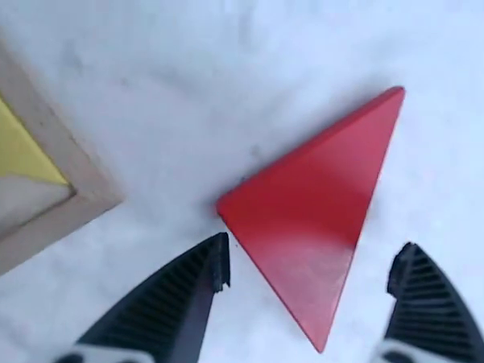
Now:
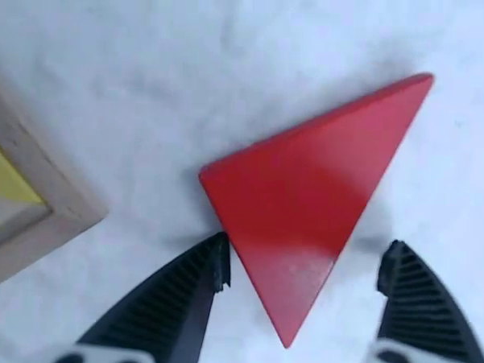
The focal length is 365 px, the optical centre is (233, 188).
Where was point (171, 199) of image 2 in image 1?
[189, 183]
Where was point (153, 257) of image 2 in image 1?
[168, 242]
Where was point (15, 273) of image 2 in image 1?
[32, 255]
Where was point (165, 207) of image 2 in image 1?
[183, 191]
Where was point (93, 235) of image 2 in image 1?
[111, 218]
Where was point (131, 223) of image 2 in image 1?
[150, 207]
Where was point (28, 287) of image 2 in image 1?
[43, 271]
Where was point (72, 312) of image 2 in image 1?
[85, 297]
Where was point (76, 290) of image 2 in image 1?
[91, 275]
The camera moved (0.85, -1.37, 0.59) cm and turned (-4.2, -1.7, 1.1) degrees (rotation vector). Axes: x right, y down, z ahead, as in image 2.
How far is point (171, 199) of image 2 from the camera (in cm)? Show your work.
Same point in image 1: (189, 183)
Lens distortion: small
With the camera's turn undone = (189, 183) rotated by (4.2, 1.7, -1.1) degrees = (199, 157)
Parallax in y = 157 - 199 = -42 px
Pixels from centre = 157 - 188 = -31 px
Depth = (focal length × move down - pixels from centre × move ahead) / parallax = (365 × (-1.37) - (-31) × 0.59) / (-42) = (-500.05 - (-18.29)) / (-42) = -481.76 / (-42) = 11.5 cm
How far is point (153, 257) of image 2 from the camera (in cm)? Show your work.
Same point in image 1: (168, 242)
Lens distortion: small
With the camera's turn undone = (168, 242) rotated by (4.2, 1.7, -1.1) degrees = (180, 216)
Parallax in y = 216 - 257 = -41 px
Pixels from centre = 216 - 188 = 28 px
Depth = (focal length × move down - pixels from centre × move ahead) / parallax = (365 × (-1.37) - 28 × 0.59) / (-41) = (-500.05 - 16.52) / (-41) = -516.57 / (-41) = 12.6 cm
